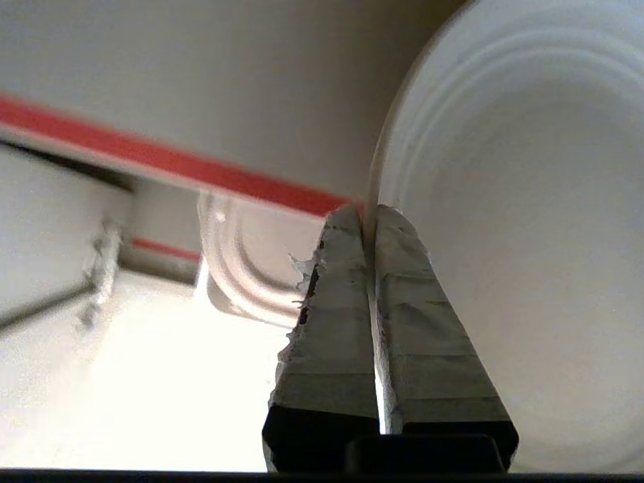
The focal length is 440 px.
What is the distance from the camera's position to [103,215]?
402 millimetres

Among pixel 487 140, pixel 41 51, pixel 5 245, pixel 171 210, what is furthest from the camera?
pixel 171 210

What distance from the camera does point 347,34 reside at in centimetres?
14.3

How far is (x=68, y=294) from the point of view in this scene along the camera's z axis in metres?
0.36

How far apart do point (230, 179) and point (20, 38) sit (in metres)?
0.07

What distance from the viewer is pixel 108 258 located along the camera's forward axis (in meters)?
0.42

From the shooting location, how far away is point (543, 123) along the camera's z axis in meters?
0.18

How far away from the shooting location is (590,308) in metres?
0.19

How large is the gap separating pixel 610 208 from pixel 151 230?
472 mm

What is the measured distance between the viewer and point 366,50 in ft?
0.47

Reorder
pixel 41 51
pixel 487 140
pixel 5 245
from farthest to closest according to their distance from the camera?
pixel 5 245 > pixel 487 140 > pixel 41 51

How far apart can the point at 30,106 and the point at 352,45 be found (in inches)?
3.86

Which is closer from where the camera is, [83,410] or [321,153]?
[321,153]

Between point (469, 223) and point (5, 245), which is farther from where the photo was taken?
point (5, 245)

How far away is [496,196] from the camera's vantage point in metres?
0.18

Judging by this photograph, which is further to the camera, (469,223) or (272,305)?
(272,305)

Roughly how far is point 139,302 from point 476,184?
1.712 feet

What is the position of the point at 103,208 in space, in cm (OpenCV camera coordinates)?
(-19.8, -3.0, 39.7)

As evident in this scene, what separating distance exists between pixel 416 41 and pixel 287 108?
52 mm

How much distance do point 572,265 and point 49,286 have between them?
13.27 inches

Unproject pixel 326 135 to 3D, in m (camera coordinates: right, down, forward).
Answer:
(0.002, -0.035, 0.142)

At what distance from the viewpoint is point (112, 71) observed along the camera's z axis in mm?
127

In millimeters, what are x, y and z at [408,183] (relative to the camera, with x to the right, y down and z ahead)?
(33, -22, 167)
